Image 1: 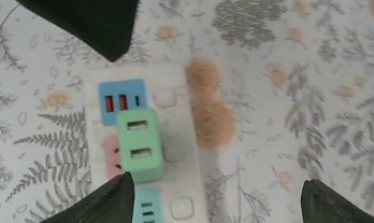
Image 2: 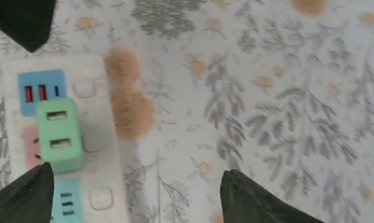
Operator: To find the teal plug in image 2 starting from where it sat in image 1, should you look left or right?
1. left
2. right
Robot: 1.
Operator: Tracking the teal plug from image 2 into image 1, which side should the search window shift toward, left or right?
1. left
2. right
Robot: 2.
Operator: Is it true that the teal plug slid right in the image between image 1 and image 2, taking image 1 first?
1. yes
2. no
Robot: 2.
